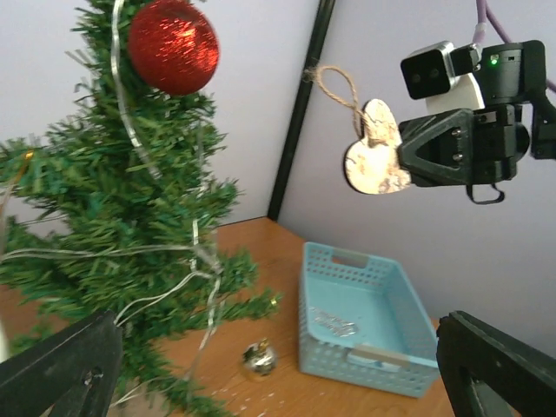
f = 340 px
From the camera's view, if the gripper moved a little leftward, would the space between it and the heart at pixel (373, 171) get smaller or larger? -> larger
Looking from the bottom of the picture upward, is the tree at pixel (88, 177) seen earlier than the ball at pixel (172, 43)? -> yes
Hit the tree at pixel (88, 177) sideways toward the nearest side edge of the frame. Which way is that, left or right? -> left
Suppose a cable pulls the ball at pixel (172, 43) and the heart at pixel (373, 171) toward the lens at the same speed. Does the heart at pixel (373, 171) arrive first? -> no
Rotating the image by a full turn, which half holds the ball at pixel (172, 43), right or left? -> left
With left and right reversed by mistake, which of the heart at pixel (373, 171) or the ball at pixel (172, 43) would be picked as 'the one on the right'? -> the ball
